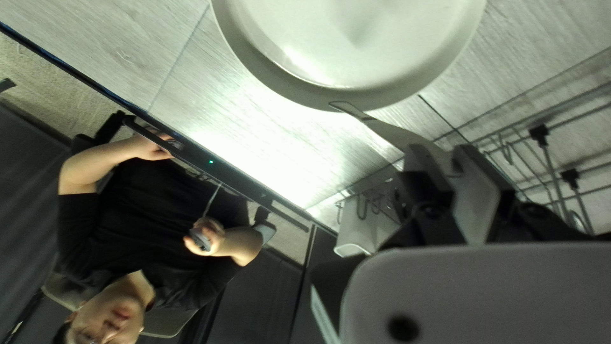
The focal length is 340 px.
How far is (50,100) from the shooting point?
6.604 feet

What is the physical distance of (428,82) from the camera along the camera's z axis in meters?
0.35

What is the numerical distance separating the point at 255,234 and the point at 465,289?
1097 mm

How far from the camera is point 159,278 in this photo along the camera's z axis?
1.06 metres

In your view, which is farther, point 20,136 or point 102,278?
point 20,136

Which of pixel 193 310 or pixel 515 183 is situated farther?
pixel 193 310

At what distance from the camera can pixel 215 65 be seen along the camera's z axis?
419 millimetres

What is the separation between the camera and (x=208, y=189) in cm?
108.1

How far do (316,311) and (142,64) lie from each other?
437 mm

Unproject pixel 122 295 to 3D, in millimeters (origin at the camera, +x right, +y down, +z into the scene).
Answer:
(-512, 361, 984)

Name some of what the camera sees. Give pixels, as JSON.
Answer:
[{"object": "knife", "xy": [391, 132]}]

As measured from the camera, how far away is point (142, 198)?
40.51 inches

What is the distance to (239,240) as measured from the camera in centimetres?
108.2

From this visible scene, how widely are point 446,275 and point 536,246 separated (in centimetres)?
2.6

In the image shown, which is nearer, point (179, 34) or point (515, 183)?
point (179, 34)

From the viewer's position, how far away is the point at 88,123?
2110 millimetres

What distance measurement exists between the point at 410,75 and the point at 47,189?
233.2 centimetres

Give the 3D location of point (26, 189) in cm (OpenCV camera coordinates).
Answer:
(-157.1, 11.1, 196.2)
